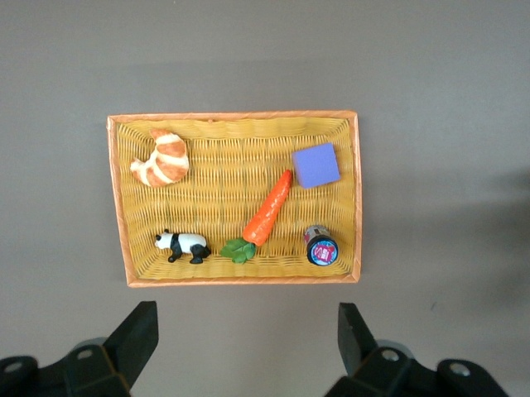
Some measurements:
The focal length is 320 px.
Q: real length of the basket? (Unit: cm) Reply in plain English.
A: 39.4 centimetres or so.
Q: Does the small jar measure less than 3 centimetres from side to side? (Y/N)
A: N.
Q: How far is the small jar at 323,248 to the panda at 180,243? (Unit: cm) Reply in plain English.
A: It's about 24.3 centimetres.
Q: Does the basket surpass 10 centimetres in width? (Y/N)
A: Y.
